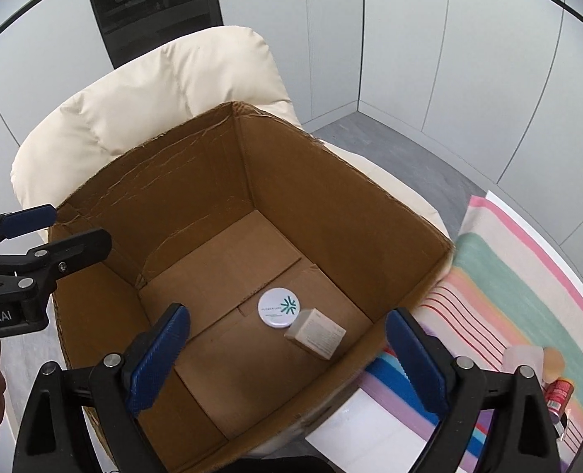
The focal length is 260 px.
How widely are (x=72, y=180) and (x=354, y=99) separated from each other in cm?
142.1

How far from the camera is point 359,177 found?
0.20m

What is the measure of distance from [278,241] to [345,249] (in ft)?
0.51

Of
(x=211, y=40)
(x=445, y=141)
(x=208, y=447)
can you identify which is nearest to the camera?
(x=208, y=447)

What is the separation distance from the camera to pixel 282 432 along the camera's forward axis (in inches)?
4.09

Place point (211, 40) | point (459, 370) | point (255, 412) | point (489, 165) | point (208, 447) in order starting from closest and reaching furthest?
1. point (459, 370)
2. point (208, 447)
3. point (255, 412)
4. point (211, 40)
5. point (489, 165)

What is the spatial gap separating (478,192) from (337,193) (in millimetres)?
1154

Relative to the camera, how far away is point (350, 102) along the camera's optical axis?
4.255ft

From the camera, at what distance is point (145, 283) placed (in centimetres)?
37.7

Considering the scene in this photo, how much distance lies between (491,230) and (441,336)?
0.23 metres

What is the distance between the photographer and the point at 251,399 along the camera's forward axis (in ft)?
0.93

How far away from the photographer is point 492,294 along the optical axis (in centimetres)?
29.5

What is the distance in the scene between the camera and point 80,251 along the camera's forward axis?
97 millimetres

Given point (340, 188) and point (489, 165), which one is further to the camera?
point (489, 165)

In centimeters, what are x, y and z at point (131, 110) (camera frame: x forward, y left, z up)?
(31.3, 25.6, 20.3)

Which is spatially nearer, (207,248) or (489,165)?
(207,248)

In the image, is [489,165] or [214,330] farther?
[489,165]

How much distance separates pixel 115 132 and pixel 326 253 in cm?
37.8

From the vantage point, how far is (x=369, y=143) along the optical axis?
1189 mm

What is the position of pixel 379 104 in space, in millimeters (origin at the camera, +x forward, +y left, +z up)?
(1222, -490, 729)

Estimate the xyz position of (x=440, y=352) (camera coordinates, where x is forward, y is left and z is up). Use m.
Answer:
(0.073, -0.053, -0.041)

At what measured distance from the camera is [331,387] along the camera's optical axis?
0.13 meters

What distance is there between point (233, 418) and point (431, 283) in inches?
11.59
